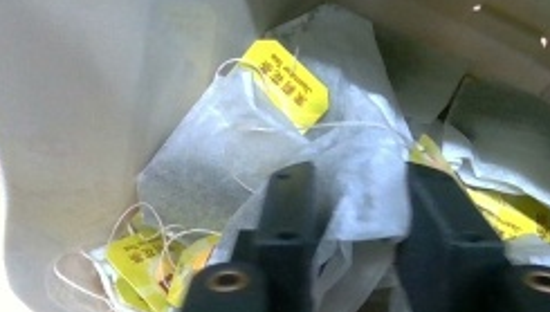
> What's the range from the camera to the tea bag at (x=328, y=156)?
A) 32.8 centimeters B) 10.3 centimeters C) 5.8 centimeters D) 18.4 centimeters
B
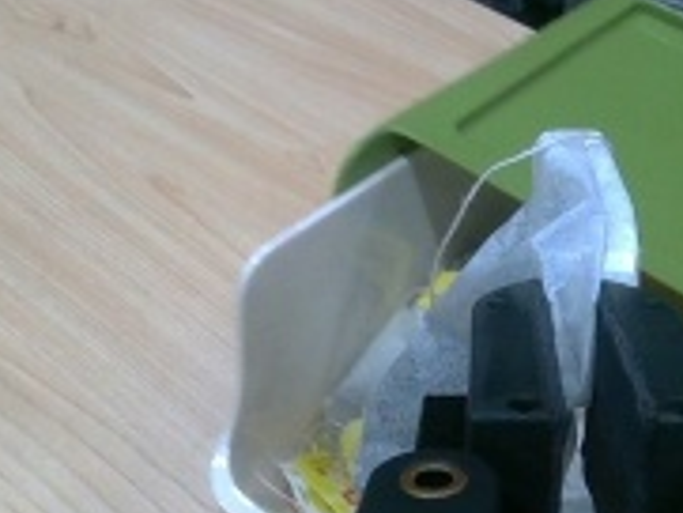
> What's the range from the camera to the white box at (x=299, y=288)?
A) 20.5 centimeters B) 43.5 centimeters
A
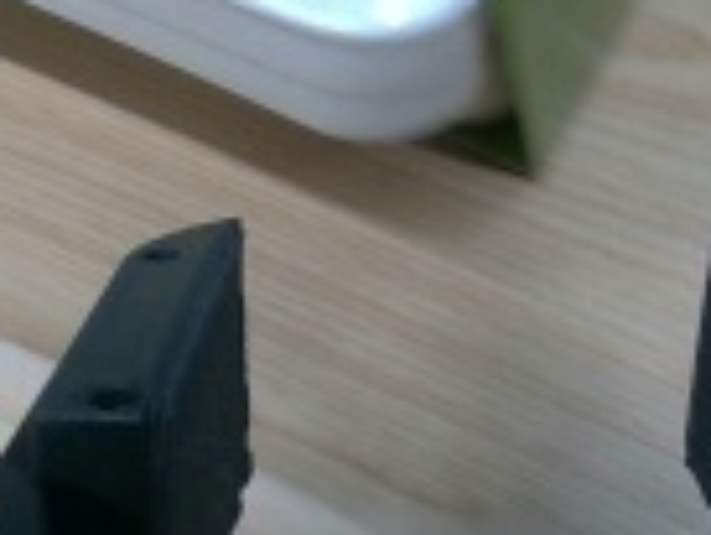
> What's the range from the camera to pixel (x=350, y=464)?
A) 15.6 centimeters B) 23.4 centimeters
A
